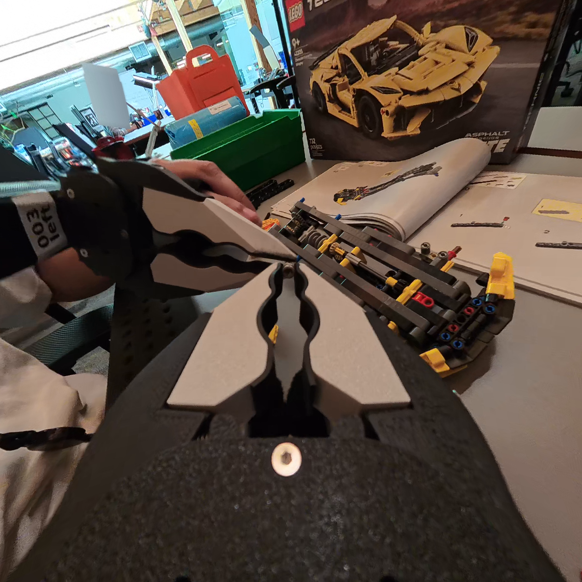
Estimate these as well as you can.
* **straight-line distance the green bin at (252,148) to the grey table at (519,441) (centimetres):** 57.5
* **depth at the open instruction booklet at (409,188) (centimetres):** 29.7
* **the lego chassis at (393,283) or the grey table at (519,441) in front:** grey table
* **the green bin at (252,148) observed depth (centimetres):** 51.0
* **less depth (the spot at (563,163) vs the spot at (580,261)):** spot at (580,261)
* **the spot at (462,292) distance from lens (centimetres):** 17.9
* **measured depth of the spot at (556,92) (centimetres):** 173.4
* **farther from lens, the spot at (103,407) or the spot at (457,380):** spot at (103,407)
